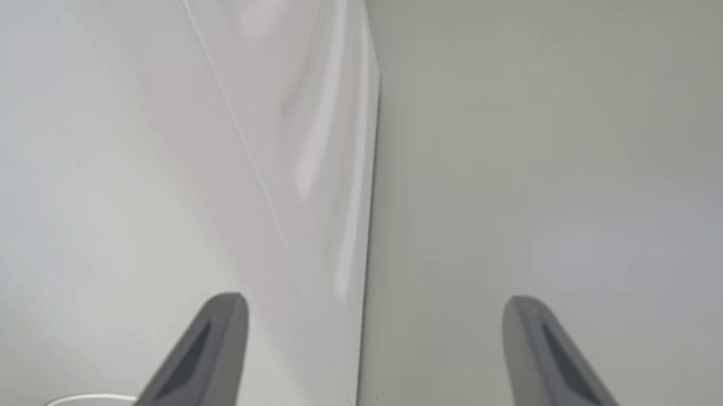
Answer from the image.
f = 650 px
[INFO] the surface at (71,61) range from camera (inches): 7.3
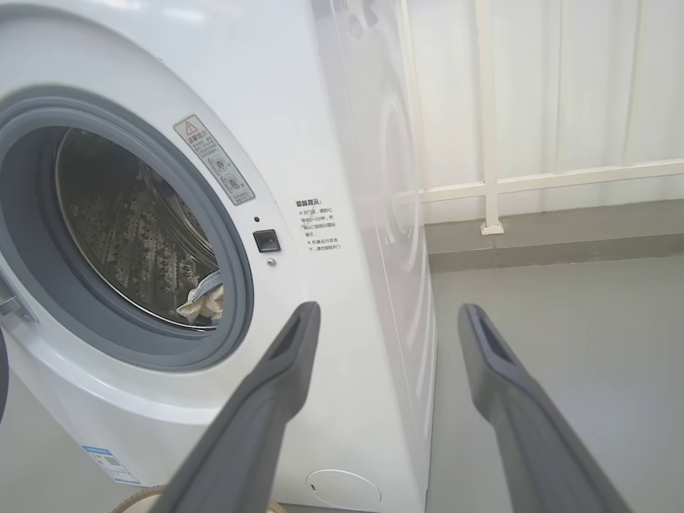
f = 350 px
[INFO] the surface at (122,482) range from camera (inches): 26.3
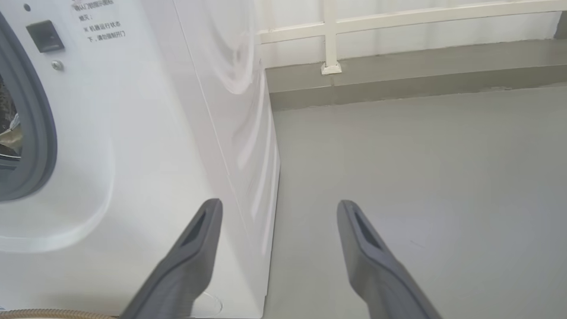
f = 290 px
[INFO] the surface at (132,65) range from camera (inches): 8.5
